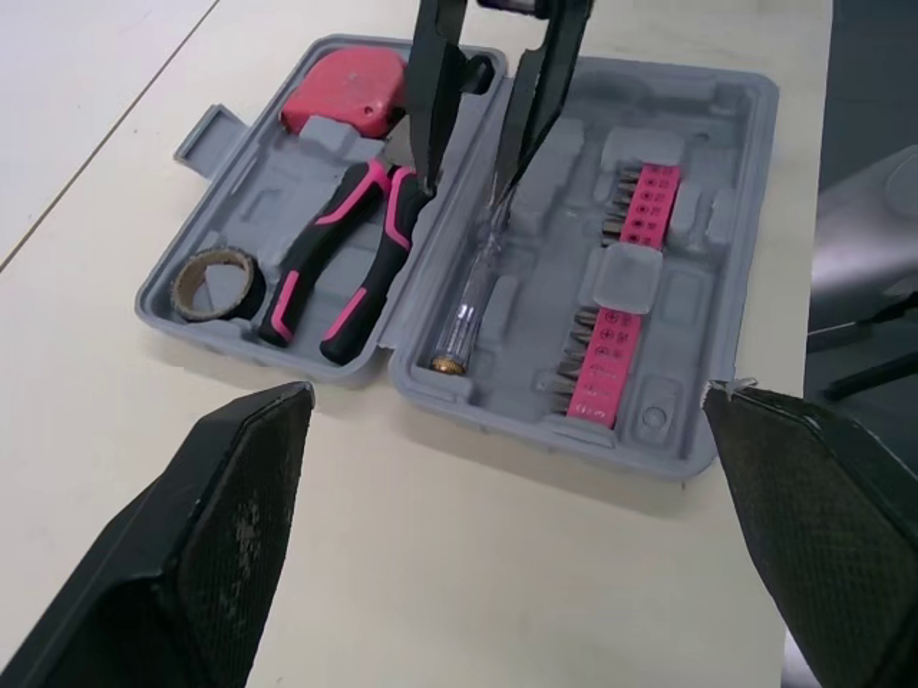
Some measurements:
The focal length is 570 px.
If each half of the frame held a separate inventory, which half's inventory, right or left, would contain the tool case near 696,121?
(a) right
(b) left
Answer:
(a)
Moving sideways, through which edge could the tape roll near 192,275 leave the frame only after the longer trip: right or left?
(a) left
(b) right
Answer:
(b)
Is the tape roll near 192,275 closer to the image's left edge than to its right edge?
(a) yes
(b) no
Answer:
(a)
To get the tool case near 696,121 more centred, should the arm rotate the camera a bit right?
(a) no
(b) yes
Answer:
(b)
